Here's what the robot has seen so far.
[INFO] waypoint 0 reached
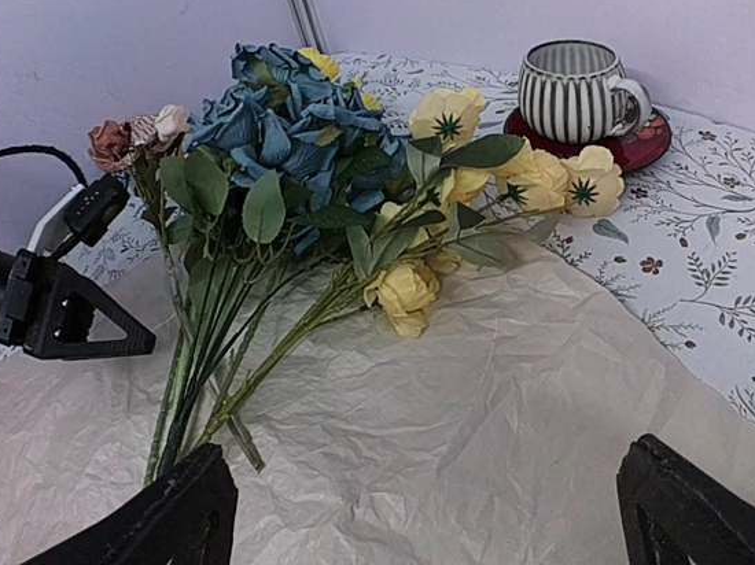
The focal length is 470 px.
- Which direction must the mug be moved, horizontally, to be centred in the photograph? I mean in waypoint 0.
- left
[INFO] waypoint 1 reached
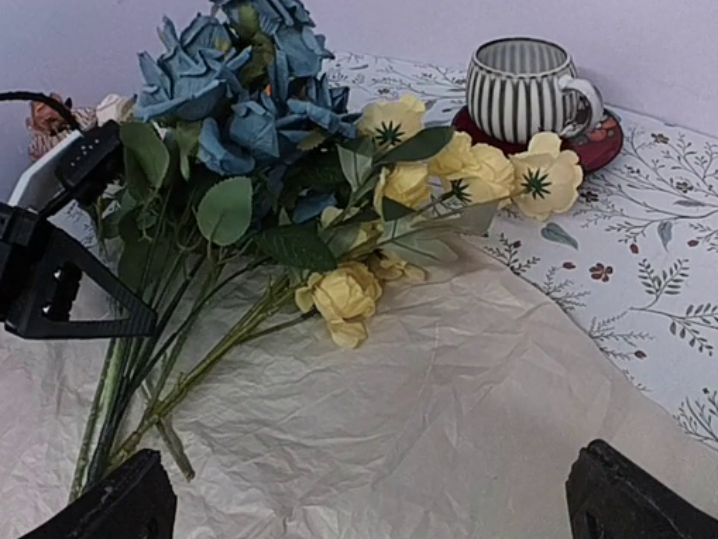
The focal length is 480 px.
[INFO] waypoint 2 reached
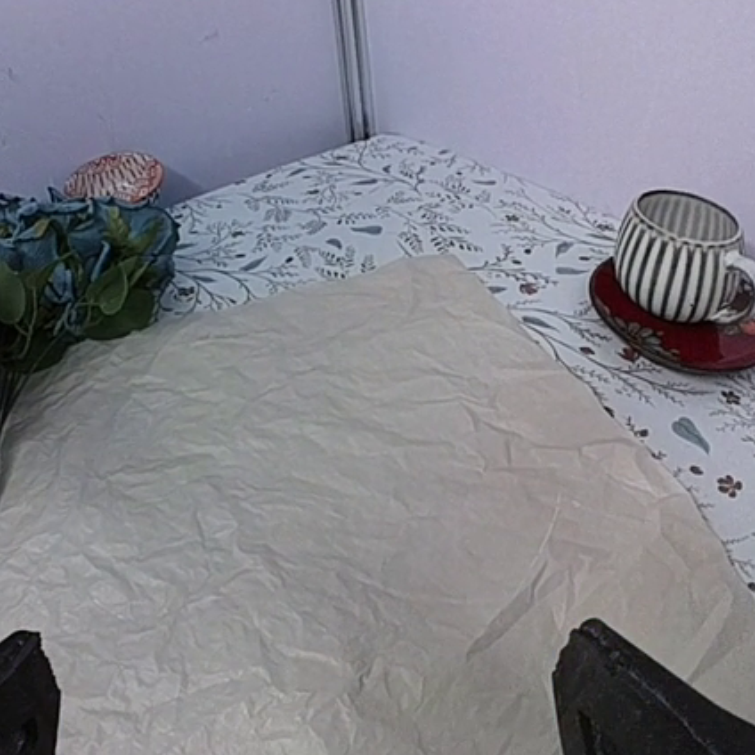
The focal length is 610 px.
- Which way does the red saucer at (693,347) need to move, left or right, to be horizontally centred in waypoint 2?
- left
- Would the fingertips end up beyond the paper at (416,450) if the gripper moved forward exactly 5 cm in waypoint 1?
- no
